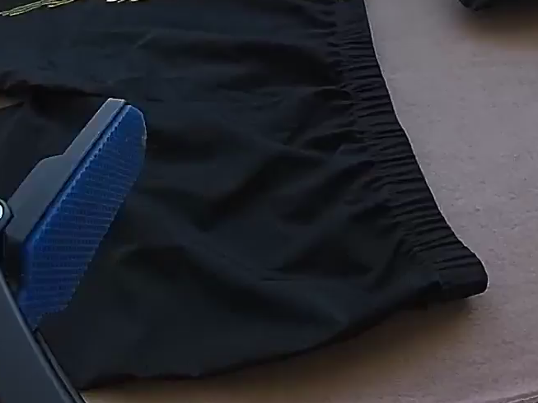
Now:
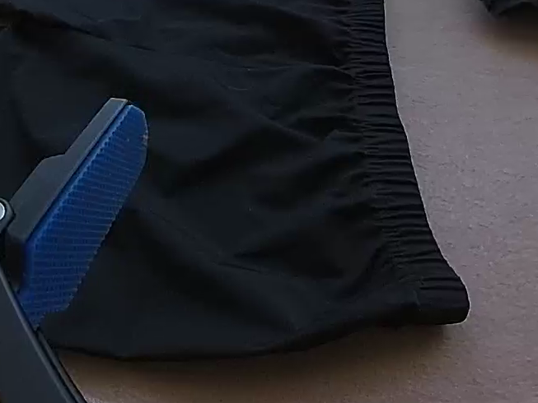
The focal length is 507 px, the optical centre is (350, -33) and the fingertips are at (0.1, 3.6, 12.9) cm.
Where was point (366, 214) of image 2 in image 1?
[382, 213]
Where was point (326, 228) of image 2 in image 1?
[348, 232]
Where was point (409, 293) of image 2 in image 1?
[430, 274]
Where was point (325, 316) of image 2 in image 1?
[360, 307]
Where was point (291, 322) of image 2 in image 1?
[331, 318]
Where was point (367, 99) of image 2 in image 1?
[366, 111]
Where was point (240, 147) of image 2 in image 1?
[260, 174]
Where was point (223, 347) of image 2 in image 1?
[278, 350]
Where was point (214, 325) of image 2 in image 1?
[267, 332]
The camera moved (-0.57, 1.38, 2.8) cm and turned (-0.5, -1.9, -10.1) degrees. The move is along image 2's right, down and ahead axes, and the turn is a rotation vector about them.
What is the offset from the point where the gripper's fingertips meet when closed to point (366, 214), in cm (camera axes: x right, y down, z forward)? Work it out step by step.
Match in image 1: (382, 213)
Lens distortion: too large to triangulate
Estimated depth ≈ 21.9 cm
Right of the camera ≈ 0.7 cm
Down from the camera ≈ 11.7 cm
Offset = (right, down, depth) - fingertips = (0.7, 11.7, 21.9) - (0.1, 3.6, 12.9) = (0.6, 8.1, 9.0) cm
If I closed now, would that point be between the fingertips? no
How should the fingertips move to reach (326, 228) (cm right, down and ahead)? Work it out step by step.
Match in image 1: (348, 232)
Lens distortion: too large to triangulate
Estimated depth ≈ 21.2 cm
Right of the camera ≈ -1.1 cm
Down from the camera ≈ 12.1 cm
Offset = (right, down, depth) - fingertips = (-1.1, 12.1, 21.2) - (0.1, 3.6, 12.9) = (-1.2, 8.5, 8.3) cm
If I closed now, would that point be between the fingertips? no
